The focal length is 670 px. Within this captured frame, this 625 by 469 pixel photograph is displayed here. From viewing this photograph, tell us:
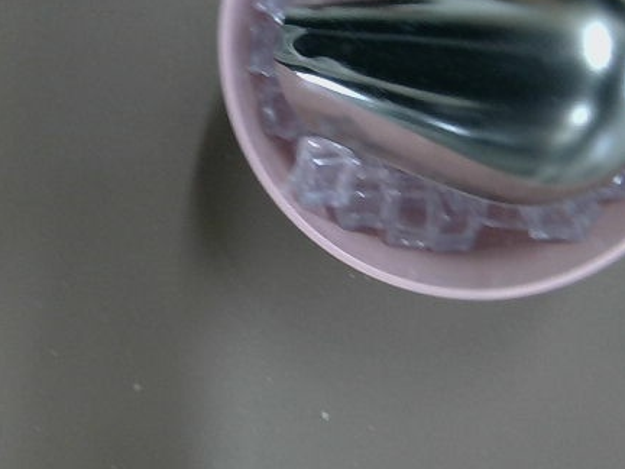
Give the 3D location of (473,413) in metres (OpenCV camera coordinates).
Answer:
(0.085, 0.094, 0.359)

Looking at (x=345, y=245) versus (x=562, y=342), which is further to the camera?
(x=562, y=342)

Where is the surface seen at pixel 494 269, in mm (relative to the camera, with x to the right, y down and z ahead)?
(77, 15, 286)

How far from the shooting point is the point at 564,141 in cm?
24.6

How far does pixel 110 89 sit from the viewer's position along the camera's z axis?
1.117 feet

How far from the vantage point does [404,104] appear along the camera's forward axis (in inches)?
9.89

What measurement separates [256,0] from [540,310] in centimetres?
21.8

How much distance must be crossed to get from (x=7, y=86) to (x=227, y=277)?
14.9cm

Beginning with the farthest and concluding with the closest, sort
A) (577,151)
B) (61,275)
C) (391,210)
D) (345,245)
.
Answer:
(61,275)
(391,210)
(345,245)
(577,151)

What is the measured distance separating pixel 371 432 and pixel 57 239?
191 mm

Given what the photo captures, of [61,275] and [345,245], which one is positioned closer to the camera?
[345,245]

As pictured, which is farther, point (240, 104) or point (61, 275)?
point (61, 275)

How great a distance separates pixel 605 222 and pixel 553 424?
133 millimetres

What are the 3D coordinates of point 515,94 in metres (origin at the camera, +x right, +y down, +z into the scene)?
(0.073, -0.050, 0.240)

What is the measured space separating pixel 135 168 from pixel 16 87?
73 millimetres

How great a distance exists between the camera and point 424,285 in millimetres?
260

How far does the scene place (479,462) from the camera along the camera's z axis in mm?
360

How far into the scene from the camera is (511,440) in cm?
36.1

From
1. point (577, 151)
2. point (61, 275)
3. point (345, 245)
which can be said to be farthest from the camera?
point (61, 275)

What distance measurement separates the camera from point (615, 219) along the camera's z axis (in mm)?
280

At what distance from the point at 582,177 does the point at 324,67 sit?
0.352ft

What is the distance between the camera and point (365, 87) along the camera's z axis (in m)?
0.25

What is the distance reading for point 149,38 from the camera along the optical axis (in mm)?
341
